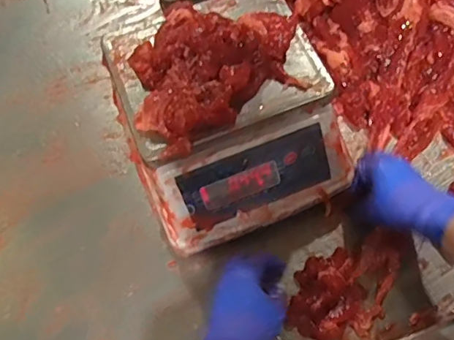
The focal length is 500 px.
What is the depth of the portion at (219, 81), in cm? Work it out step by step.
Opposite edges: (141, 84), (310, 84)
Physical size ≈ 17.1 cm
Apparent size = 310 - 141 = 169 px
Depth = focal length · physical size / apparent size = 500 · 17.1 / 169 = 50.6 cm
